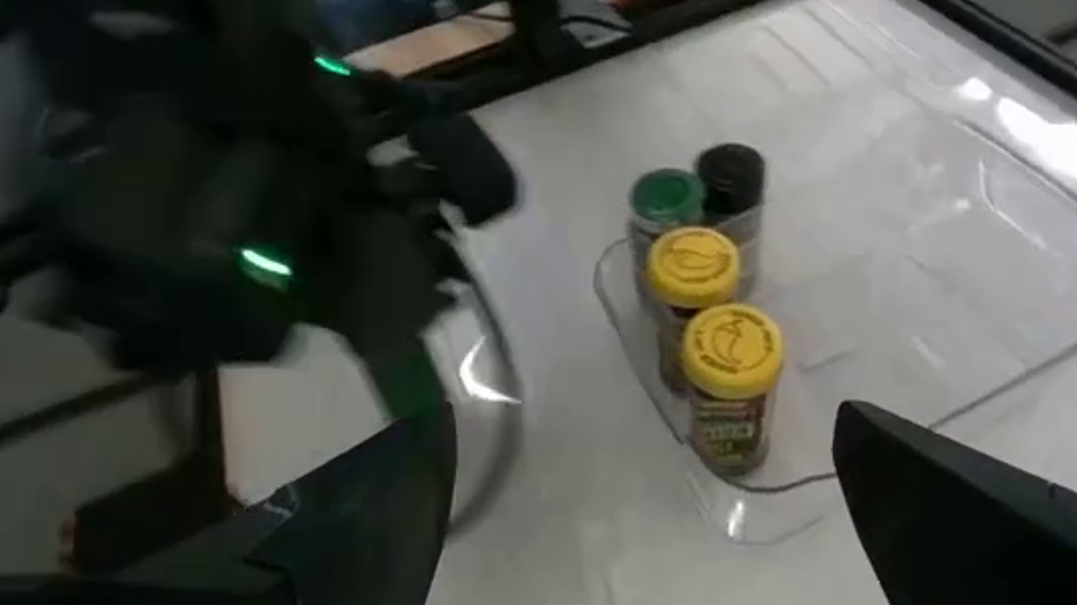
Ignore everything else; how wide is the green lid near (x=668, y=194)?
around 42 millimetres
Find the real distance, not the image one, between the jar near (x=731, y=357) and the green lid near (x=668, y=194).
around 124 millimetres
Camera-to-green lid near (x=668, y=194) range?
around 396 millimetres
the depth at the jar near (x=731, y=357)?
around 317 millimetres
